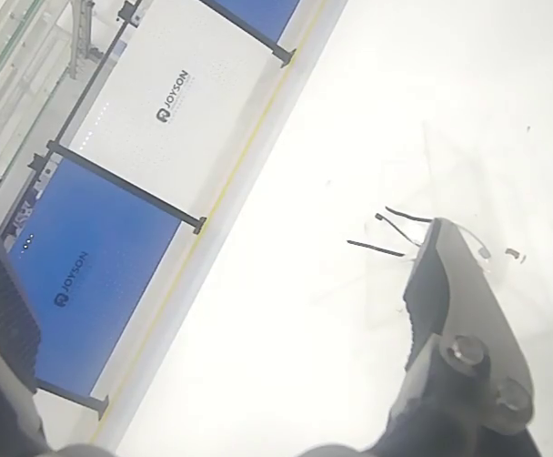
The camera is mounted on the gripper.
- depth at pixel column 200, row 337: 48.9 centimeters
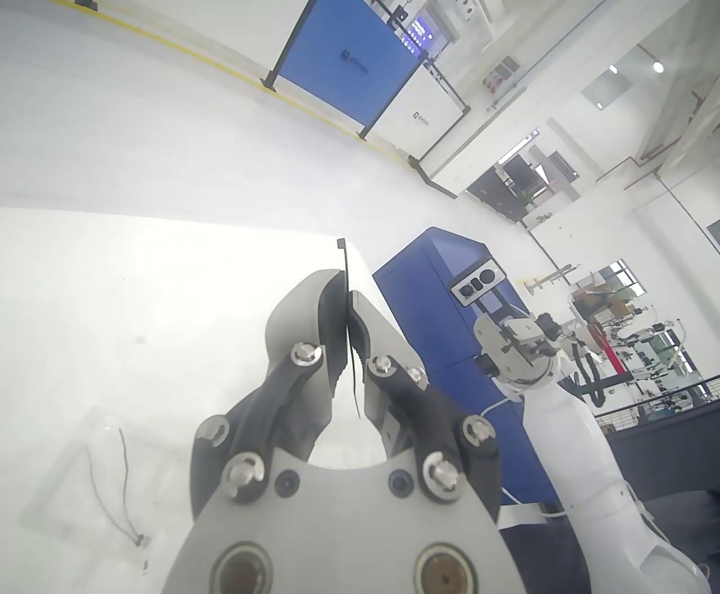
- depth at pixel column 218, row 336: 35.0 centimeters
